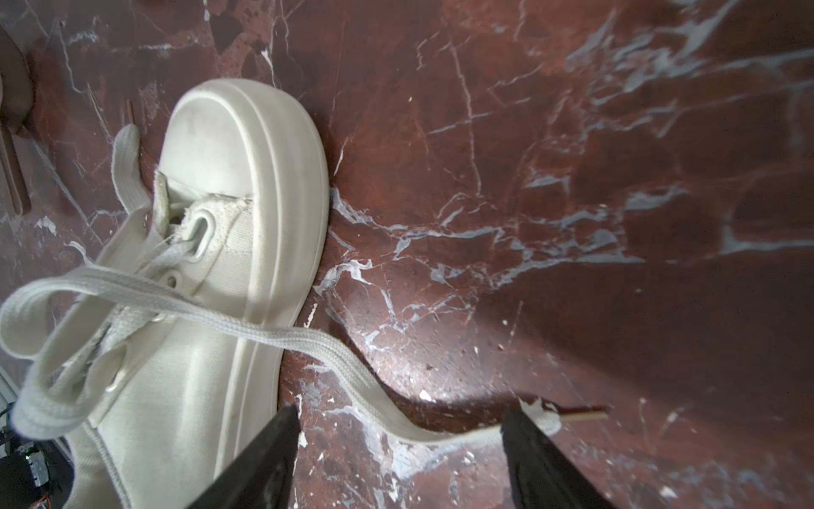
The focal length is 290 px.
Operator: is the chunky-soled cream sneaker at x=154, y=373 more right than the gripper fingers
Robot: no
